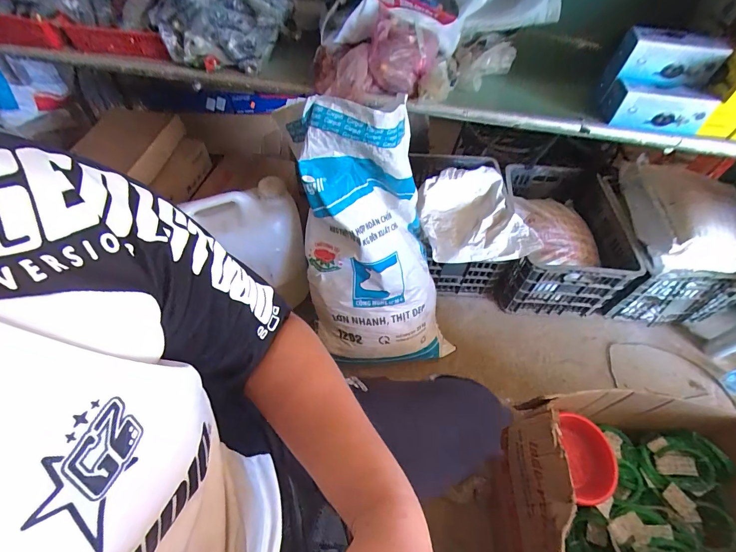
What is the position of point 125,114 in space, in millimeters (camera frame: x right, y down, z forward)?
(-835, -558, 1231)

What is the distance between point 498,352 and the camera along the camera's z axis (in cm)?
119.7

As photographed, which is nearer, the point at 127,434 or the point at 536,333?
the point at 127,434

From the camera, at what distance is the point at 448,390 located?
581mm

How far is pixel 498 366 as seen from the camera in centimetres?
117.5

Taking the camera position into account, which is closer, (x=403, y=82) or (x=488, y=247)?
(x=403, y=82)

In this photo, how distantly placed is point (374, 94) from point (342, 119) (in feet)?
0.91

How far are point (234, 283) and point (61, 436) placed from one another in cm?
15.4

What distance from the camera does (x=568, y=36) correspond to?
2.945 ft

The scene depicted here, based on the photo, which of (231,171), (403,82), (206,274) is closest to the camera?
(206,274)

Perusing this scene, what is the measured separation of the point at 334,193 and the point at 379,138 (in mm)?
164

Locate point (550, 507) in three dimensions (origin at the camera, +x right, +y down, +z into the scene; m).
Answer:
(0.343, 0.437, 0.674)

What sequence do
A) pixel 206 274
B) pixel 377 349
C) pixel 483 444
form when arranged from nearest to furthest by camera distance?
pixel 206 274
pixel 483 444
pixel 377 349

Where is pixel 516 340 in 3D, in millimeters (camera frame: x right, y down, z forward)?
(501, 219, 1210)

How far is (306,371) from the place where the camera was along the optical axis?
0.34 m

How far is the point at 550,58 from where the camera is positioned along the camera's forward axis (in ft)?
3.09

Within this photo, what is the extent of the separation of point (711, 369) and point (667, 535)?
2.171ft

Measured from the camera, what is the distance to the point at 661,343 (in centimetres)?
119.7

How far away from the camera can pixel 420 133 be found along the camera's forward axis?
5.204 feet

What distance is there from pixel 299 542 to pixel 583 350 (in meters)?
1.16

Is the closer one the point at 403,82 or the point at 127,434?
the point at 127,434

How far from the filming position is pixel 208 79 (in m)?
0.83

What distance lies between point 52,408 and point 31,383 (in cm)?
1.6
